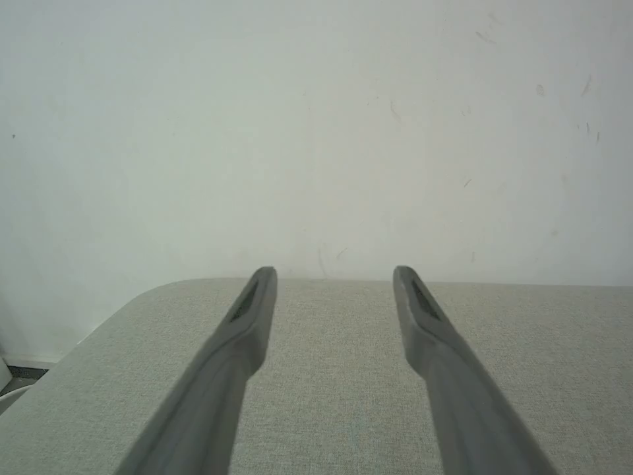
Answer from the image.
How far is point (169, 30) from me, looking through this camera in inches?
Approx. 16.4 inches.
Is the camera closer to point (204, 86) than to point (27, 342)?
Yes.
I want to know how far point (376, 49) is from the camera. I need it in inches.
Approx. 15.4 inches.
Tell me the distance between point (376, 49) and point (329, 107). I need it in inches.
Approx. 3.6 inches.
